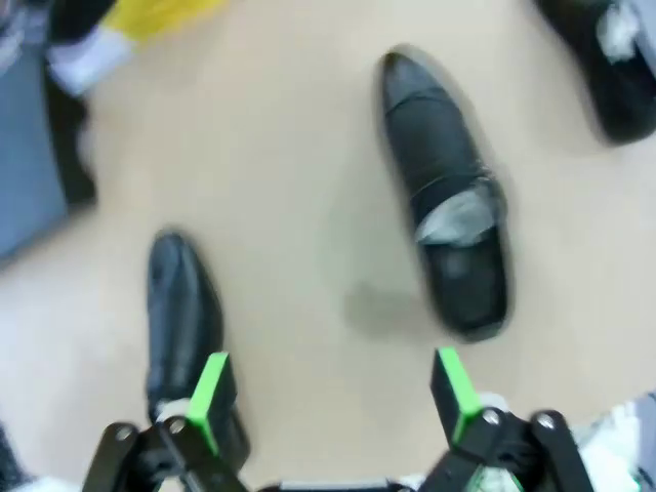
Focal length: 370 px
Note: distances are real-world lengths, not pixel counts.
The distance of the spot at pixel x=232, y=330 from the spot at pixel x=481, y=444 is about 33.8 centimetres.
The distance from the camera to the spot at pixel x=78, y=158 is 39.8 centimetres.
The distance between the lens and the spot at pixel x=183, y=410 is 9.8 centimetres.
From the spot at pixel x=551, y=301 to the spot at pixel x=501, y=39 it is 28.3 centimetres.
